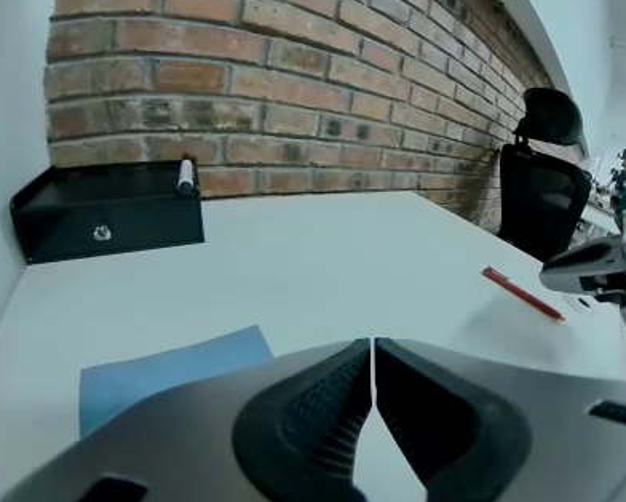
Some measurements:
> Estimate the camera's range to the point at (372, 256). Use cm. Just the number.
34.2
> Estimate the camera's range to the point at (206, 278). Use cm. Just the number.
26.9
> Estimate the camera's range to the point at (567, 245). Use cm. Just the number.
52.6
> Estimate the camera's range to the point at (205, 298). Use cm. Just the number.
24.5
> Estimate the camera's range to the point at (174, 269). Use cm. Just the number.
27.2
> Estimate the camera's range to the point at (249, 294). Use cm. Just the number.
25.7
